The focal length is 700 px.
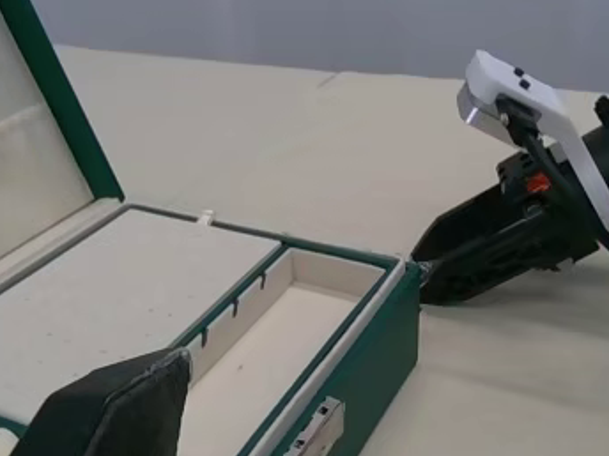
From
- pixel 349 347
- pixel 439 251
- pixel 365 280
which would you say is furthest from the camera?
pixel 439 251

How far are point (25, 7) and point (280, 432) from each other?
237 mm

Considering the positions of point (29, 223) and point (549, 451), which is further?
point (29, 223)

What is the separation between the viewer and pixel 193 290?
294 millimetres

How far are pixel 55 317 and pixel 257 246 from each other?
0.090 m

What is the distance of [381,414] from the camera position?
29.7 centimetres

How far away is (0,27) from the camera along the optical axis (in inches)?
13.45

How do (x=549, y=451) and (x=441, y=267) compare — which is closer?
(x=549, y=451)

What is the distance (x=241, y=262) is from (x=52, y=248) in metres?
0.089

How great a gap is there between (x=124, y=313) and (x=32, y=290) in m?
0.046

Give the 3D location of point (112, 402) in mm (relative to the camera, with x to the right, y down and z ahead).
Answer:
(-20, 19, 75)

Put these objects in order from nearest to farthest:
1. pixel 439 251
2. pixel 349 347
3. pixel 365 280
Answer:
pixel 349 347
pixel 365 280
pixel 439 251

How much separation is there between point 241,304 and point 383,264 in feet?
0.209

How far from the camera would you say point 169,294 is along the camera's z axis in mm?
293

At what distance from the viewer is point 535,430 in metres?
0.286

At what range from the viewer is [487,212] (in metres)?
0.347

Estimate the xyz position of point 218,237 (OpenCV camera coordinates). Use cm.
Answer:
(-3.9, 0.5, 33.1)

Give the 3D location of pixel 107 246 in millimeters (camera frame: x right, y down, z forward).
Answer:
(-90, 9, 330)

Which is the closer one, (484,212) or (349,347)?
(349,347)

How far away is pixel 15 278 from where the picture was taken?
1.021 feet

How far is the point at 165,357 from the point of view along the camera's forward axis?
9.4 cm

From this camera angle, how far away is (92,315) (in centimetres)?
28.4

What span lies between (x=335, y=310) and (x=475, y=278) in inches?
3.60
